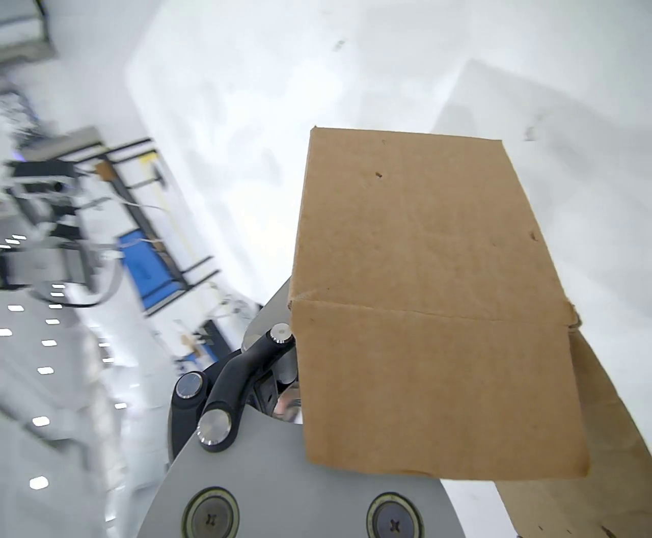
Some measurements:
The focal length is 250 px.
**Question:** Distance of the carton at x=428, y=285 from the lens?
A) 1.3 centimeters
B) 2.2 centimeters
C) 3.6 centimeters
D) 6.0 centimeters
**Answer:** D

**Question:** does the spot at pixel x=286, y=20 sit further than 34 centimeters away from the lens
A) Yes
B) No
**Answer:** B

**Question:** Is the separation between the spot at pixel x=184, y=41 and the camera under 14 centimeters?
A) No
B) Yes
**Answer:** A

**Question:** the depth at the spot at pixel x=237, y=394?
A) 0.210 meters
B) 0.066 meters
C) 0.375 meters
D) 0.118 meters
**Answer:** B

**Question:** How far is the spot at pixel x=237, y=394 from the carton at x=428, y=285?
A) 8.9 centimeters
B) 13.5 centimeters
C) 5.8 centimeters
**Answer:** C

